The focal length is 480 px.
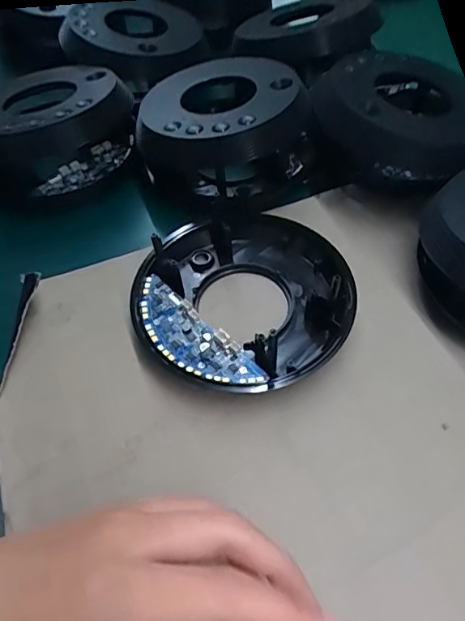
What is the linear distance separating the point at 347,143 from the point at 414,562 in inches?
10.70

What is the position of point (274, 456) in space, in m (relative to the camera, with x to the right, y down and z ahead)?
(0.021, 0.073, 0.239)

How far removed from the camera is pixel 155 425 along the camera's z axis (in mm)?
253

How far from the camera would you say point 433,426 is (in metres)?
0.246

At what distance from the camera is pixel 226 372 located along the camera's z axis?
0.844 ft

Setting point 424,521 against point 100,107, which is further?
point 100,107

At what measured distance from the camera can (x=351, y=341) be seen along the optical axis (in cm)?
26.2

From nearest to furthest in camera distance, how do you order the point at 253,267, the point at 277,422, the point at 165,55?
1. the point at 277,422
2. the point at 253,267
3. the point at 165,55

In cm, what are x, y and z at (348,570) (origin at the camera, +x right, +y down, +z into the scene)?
(5.1, 11.4, 21.0)

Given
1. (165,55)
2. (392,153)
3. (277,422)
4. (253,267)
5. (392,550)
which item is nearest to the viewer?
(392,550)

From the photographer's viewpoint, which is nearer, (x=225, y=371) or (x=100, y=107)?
(x=225, y=371)

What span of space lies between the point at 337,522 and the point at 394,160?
248 millimetres

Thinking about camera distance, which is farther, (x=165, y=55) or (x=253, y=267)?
(x=165, y=55)

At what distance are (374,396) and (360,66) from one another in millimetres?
238

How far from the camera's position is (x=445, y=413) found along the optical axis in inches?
9.85

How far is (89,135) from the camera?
35.0cm

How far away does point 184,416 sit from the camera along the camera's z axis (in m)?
0.252

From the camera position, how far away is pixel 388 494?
22.7 cm

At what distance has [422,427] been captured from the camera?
0.806 ft

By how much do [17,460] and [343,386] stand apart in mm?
171

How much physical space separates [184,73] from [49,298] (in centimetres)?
19.6

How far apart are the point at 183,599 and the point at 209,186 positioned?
0.276 meters

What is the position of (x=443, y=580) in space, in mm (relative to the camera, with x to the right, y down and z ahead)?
(90, 115, 205)
